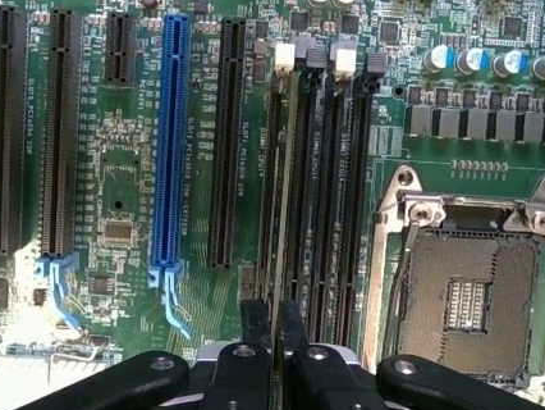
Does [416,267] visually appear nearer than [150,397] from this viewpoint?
No

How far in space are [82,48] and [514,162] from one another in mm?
167

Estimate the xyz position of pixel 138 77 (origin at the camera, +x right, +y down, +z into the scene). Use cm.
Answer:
(-4.9, -4.7, 18.0)

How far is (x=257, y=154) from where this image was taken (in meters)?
0.187

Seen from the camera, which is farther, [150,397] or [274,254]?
[274,254]

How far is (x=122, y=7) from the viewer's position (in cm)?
17.6

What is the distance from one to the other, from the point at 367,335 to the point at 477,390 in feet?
0.328

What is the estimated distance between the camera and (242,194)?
188 millimetres

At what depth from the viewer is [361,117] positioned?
0.185 meters

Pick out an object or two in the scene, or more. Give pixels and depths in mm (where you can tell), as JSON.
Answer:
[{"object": "motherboard", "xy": [127, 183], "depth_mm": 184}, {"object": "processor socket", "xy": [477, 292], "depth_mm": 201}, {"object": "ram", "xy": [276, 203]}]

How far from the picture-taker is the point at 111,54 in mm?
170

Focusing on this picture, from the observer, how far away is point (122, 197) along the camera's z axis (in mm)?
185

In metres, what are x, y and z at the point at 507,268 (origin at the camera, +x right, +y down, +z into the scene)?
(0.088, 0.024, 0.200)

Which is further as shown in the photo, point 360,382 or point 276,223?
point 276,223

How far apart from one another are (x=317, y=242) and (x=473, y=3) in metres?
0.105

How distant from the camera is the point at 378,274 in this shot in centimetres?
19.5

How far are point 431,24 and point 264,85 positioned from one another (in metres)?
0.066

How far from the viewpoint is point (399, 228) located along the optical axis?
0.635ft
